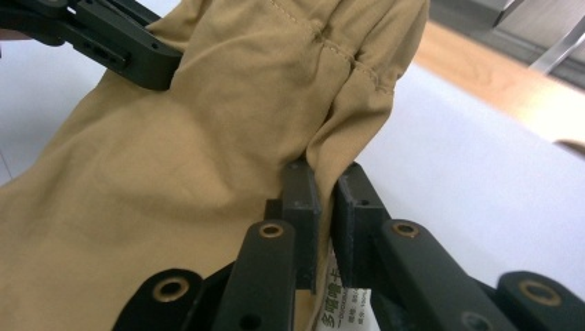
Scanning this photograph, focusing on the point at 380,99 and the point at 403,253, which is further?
the point at 380,99

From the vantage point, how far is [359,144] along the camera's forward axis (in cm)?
9.7

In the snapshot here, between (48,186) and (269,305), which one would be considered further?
(48,186)

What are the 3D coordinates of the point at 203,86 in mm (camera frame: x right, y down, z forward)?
(-31, -29, 107)

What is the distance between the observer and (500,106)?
25.8 centimetres

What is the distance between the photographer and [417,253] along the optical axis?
0.063 meters

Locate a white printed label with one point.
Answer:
(341, 302)

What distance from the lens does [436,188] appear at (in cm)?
19.5

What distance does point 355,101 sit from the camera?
93mm

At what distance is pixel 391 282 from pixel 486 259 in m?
0.136

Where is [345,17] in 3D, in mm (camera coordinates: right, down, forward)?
(17, -46, 91)

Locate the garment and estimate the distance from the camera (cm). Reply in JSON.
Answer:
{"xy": [196, 137], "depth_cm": 11.3}

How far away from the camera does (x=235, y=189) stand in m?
0.106

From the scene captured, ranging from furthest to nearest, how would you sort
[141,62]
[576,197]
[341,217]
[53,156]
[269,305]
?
[576,197] > [53,156] > [141,62] > [341,217] > [269,305]

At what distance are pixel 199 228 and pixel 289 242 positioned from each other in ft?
0.182

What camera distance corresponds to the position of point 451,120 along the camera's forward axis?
0.226 m

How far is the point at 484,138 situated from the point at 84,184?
24.5 cm

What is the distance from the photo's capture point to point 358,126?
9.7cm

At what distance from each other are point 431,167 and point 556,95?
0.166m
